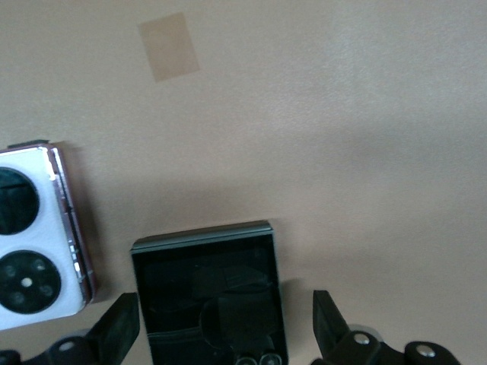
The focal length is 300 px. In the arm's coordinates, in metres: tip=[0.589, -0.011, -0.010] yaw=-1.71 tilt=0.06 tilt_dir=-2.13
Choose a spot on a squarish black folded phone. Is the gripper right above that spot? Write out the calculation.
Squarish black folded phone: pixel (209, 292)
Where the gripper would land: (227, 297)
Error right in the image ≈ -0.008 m
Error up in the image ≈ 0.010 m
Image right, in the arm's axes = (cos(yaw), sin(yaw)) = (cos(-1.71), sin(-1.71)) = (-0.139, -0.990)
Image up, in the arm's axes = (-sin(yaw), cos(yaw)) = (0.990, -0.139)
Move = error right × image right + error up × image up = -0.008 × (-0.139, -0.990) + 0.010 × (0.990, -0.139) = (0.011, 0.007) m
New position = tip + move = (0.589, -0.011) + (0.011, 0.007) = (0.600, -0.004) m
Distance to move = √(0.011² + 0.007²) = 0.013 m
Lined up (within 0.02 m)? 0.013 < 0.02, so yes
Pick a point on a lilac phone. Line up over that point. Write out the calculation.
Lilac phone: pixel (34, 243)
Where the gripper would land: (227, 297)
Error right in the image ≈ -0.091 m
Error up in the image ≈ 0.039 m
Image right, in the arm's axes = (cos(yaw), sin(yaw)) = (cos(-1.71), sin(-1.71)) = (-0.139, -0.990)
Image up, in the arm's axes = (-sin(yaw), cos(yaw)) = (0.990, -0.139)
Move = error right × image right + error up × image up = -0.091 × (-0.139, -0.990) + 0.039 × (0.990, -0.139) = (0.051, 0.085) m
New position = tip + move = (0.589, -0.011) + (0.051, 0.085) = (0.640, 0.074) m
Distance to move = √(0.051² + 0.085²) = 0.099 m
Lined up before moving (within 0.02 m)? 0.099 ≥ 0.02, so no
